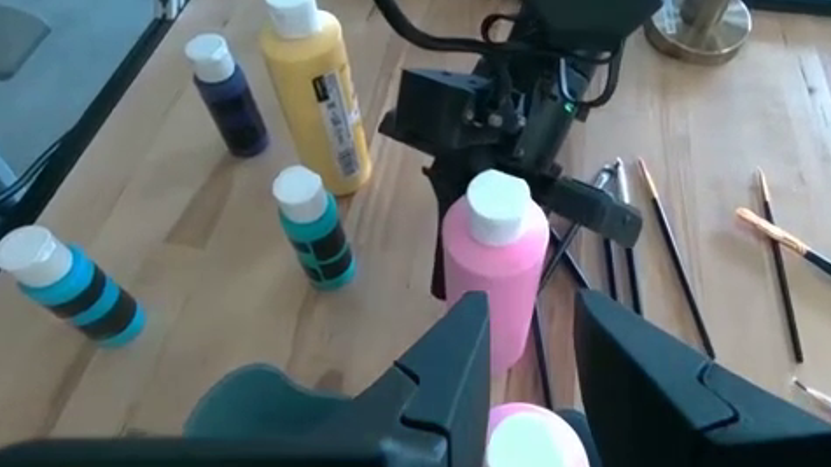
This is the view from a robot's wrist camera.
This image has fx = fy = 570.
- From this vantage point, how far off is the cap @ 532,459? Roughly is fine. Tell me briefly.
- The depth is 18 cm.
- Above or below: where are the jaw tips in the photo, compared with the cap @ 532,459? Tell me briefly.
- In the photo, the jaw tips are above the cap @ 532,459.
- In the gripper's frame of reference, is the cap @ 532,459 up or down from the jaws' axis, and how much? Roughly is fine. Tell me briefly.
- Nudge it 8 cm down.
